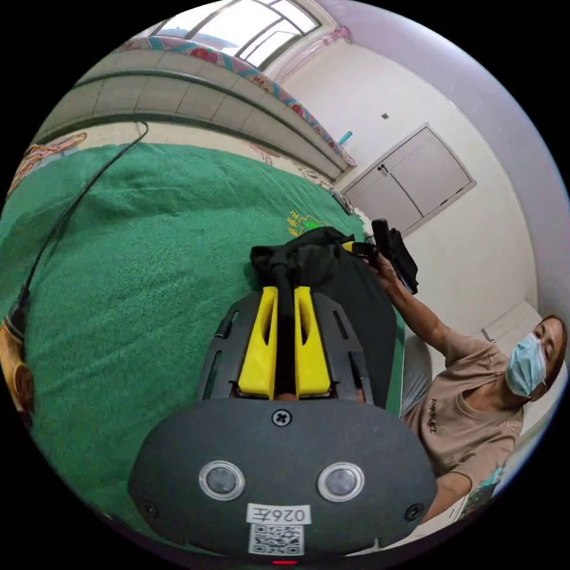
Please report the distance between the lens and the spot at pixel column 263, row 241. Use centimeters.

30.1

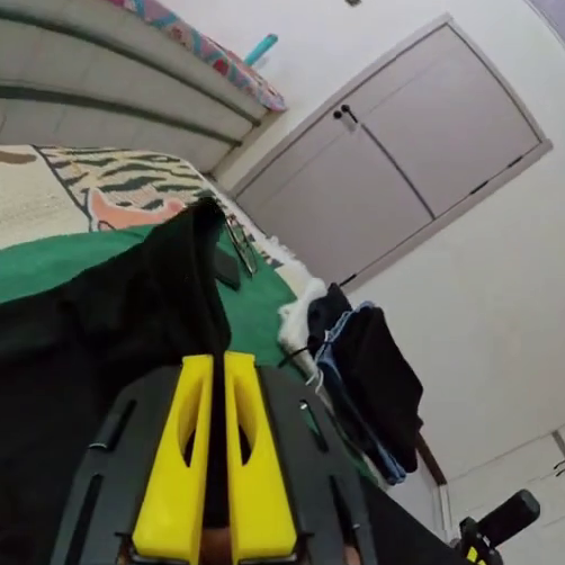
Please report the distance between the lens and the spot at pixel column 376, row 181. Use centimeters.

246.4

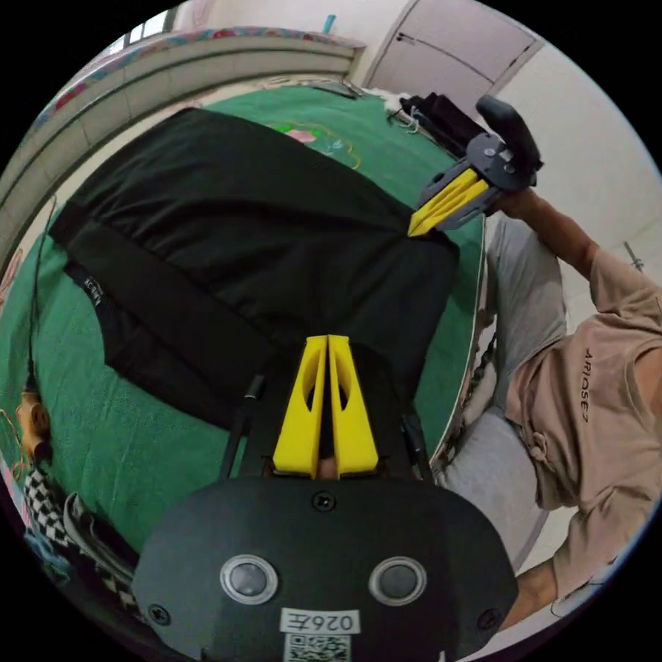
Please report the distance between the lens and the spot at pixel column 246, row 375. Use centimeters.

18.2

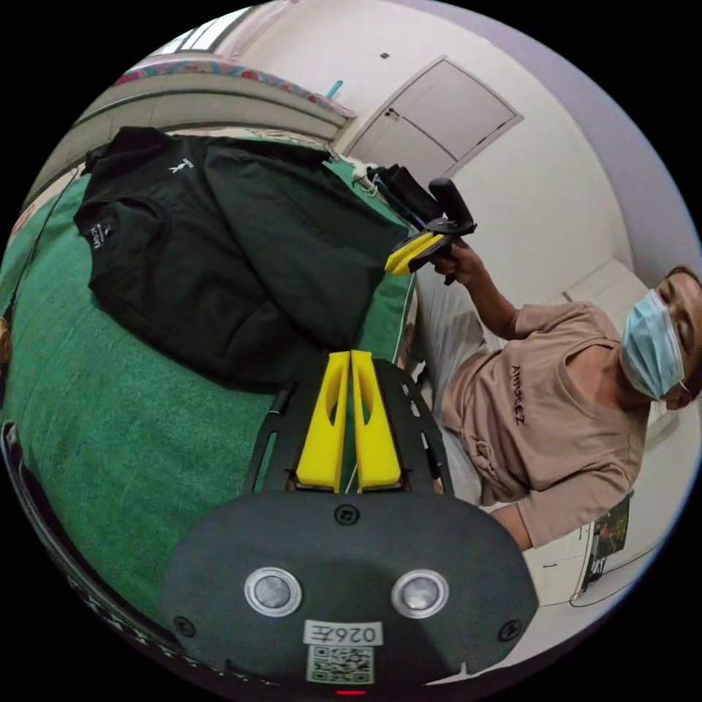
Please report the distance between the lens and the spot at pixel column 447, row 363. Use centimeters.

60.1

